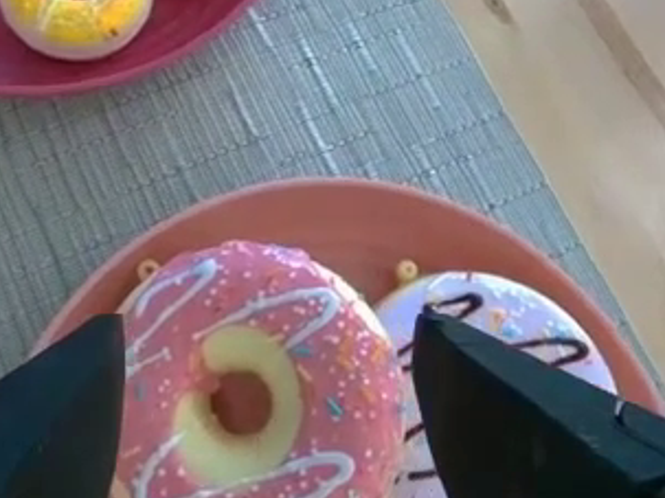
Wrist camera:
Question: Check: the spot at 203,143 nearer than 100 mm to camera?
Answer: No

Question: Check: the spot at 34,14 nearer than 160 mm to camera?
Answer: No

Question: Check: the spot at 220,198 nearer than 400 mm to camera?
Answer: Yes

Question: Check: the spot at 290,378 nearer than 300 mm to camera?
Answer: Yes

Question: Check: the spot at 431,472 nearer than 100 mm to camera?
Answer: No

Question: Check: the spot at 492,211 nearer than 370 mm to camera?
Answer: Yes

